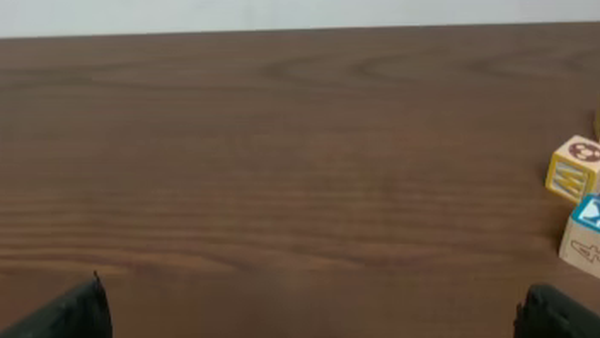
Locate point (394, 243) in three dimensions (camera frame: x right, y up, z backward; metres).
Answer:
(0.057, -0.044, -0.338)

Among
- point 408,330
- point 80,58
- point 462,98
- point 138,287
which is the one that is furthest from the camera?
point 80,58

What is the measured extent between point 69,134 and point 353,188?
9.34 inches

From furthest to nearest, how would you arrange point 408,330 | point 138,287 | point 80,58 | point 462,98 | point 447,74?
point 80,58, point 447,74, point 462,98, point 138,287, point 408,330

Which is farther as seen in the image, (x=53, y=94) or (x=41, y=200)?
(x=53, y=94)

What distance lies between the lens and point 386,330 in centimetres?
29.0

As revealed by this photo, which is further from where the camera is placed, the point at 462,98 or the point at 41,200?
the point at 462,98

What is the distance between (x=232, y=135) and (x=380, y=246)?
0.527 feet

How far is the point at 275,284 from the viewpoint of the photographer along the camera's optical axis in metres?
0.317

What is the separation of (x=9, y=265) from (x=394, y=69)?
35.1 cm

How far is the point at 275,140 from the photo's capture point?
0.431m

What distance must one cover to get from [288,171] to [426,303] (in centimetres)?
14.0

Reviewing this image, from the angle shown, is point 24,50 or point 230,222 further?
point 24,50

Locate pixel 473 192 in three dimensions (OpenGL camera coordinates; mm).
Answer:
(116, -15, -372)

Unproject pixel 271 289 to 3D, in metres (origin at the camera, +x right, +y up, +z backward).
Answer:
(-0.015, -0.066, -0.315)

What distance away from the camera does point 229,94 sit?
0.490 m

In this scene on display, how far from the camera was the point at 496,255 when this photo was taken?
32.7cm

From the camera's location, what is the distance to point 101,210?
37.4cm

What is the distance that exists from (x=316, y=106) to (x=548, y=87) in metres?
0.206

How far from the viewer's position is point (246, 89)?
0.498 metres

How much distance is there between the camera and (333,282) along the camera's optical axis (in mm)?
316

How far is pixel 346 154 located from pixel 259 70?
6.20 inches

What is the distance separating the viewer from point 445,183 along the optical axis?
14.94 inches
